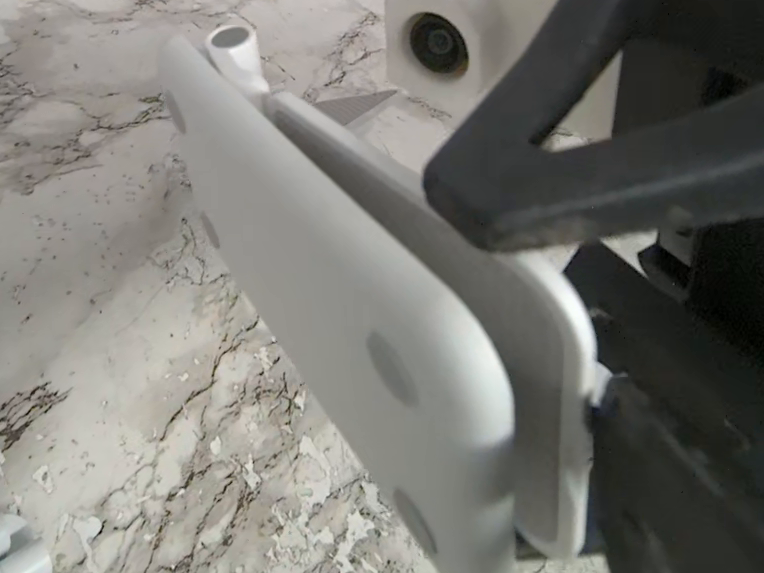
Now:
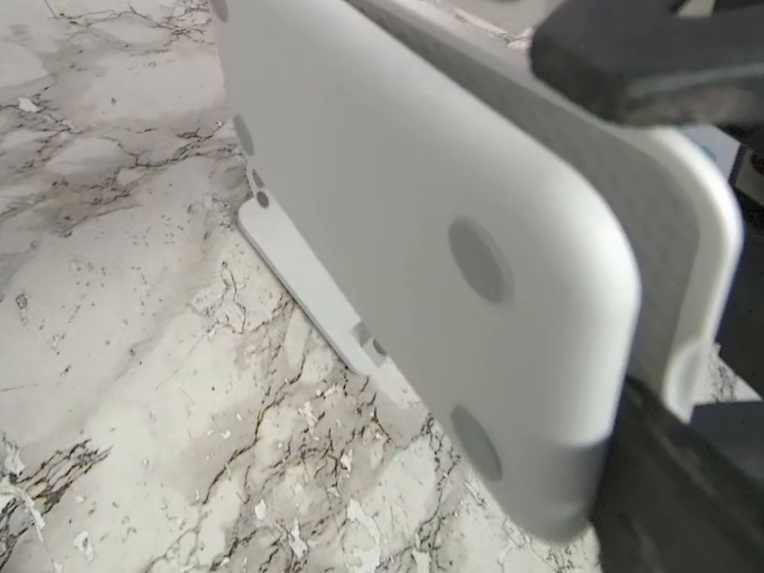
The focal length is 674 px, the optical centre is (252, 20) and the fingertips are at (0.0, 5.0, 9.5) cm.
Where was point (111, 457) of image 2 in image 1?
[71, 398]
